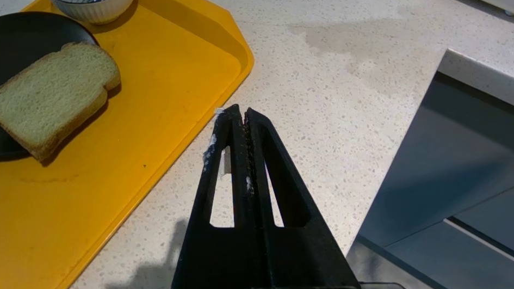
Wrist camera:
What distance is the bread from the camera at? (Unit: m) 0.372m.
Can you estimate how wide the bread actually is? (Unit: m) 0.132m.
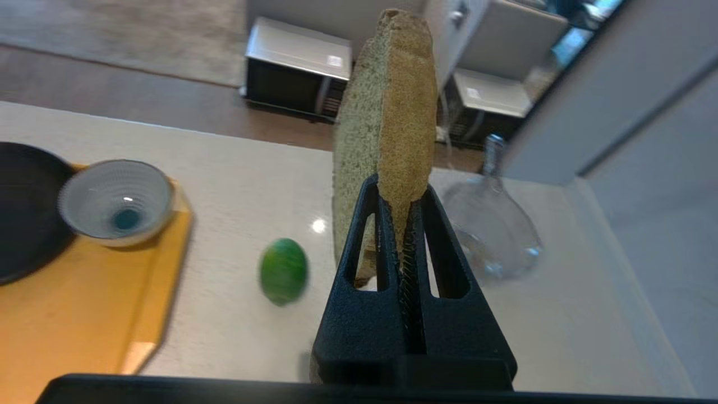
What distance is the lime from the camera at? (Unit: m) 0.443m.
Can you estimate how wide the lime actually is? (Unit: m) 0.057m.
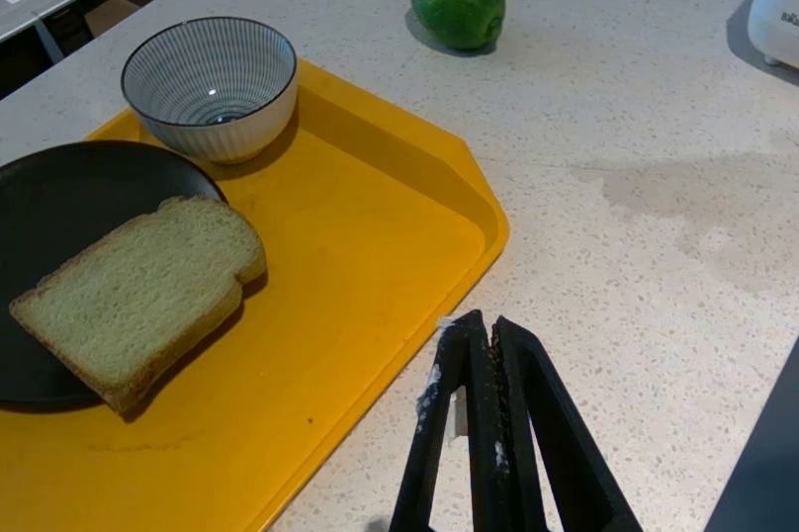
What distance is the black plate from the camera at? (Unit: m) 0.436m.
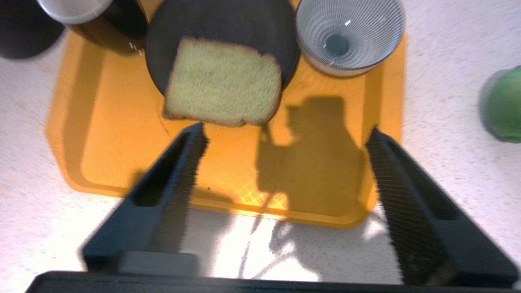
What distance is the bread from the camera at? (Unit: m) 0.306m.
